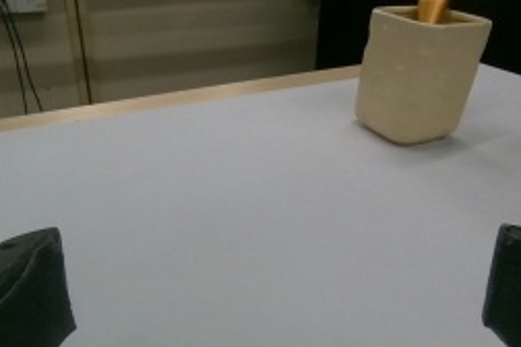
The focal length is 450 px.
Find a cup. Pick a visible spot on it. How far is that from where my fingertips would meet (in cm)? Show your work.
Where the fingertips would meet: pixel (270, 245), depth ~ 11.4 cm
Cup: pixel (418, 73), depth ~ 37.8 cm
Forward = object depth - fingertip depth = 37.8 - 11.4 = 26.4 cm
Right of the fingertips ~ 14.8 cm
Down from the fingertips ~ -12.8 cm
Total distance = sqrt(forward**2 + right**2 + down**2) = sqrt(26.4**2 + 14.8**2 + (-12.8)**2) = 32.9 cm
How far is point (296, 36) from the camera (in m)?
1.83
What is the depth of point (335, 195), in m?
0.34
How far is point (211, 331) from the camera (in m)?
0.23
